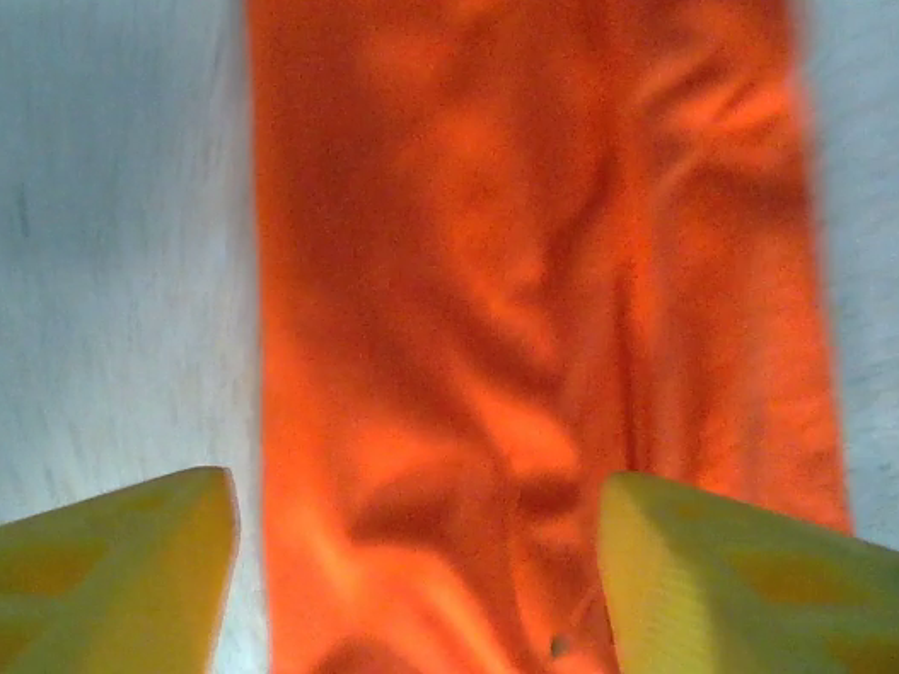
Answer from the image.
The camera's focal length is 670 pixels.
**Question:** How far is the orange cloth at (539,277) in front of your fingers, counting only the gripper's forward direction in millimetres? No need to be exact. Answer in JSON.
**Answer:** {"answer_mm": 145}

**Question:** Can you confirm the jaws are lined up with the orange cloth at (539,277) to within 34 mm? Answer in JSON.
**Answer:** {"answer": false}

